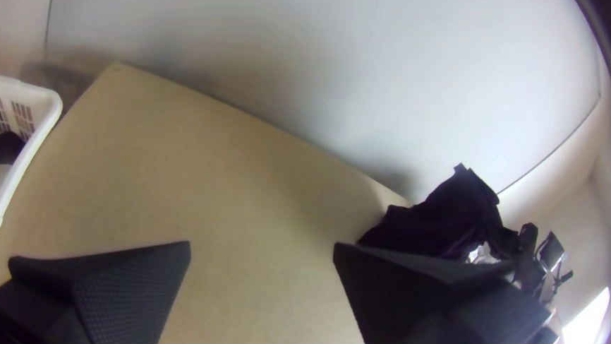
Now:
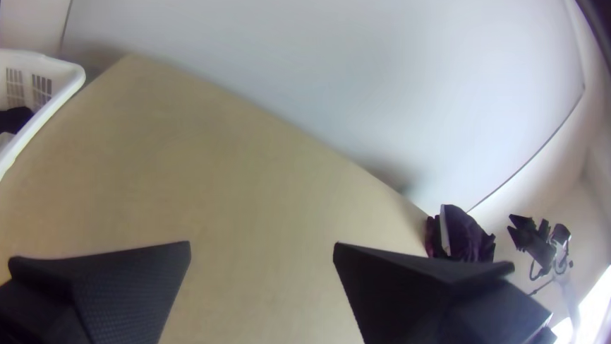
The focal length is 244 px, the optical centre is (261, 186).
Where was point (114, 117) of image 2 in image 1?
[96, 153]
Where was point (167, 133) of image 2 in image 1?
[153, 167]
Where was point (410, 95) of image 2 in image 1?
[422, 98]
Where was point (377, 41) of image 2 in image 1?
[389, 40]
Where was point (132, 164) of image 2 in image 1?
[119, 210]
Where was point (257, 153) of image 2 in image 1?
[252, 178]
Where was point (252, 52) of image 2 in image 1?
[248, 53]
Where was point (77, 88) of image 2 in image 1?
[55, 121]
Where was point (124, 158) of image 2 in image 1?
[110, 204]
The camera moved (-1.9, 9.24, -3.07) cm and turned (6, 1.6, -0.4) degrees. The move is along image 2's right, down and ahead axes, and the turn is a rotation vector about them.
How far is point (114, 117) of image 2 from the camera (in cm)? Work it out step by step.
Same point in image 1: (96, 153)
Lens distortion: too large to triangulate
Depth by eye ≈ 33.4 cm
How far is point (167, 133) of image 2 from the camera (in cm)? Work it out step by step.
Same point in image 1: (153, 167)
Lens distortion: too large to triangulate
Depth by eye ≈ 37.3 cm
